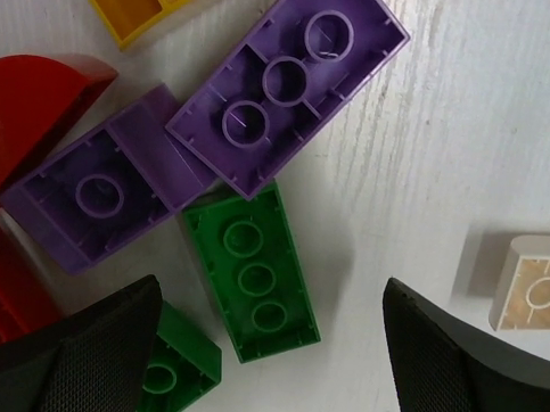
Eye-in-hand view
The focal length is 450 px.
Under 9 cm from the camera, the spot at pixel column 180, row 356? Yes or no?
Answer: No
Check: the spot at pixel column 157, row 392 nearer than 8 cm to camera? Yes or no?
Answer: No
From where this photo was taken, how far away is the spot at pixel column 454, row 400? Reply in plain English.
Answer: The camera is separated from the spot at pixel column 454, row 400 by 8.1 cm.
